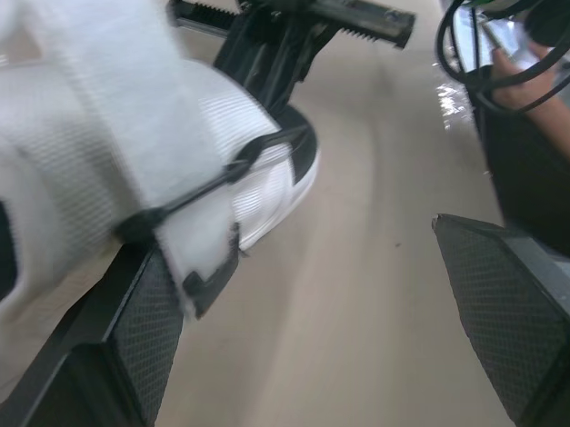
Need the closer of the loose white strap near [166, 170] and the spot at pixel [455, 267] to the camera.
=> The loose white strap near [166, 170] is closer.
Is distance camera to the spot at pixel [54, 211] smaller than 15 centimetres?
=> Yes.
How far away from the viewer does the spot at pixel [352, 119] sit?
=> The depth is 25.7 centimetres.
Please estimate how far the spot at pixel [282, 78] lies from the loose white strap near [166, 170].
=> The distance is about 10.2 centimetres.
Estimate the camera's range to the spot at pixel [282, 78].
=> It's roughly 15.5 centimetres from the lens.
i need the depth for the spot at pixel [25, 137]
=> Around 6.2 centimetres.
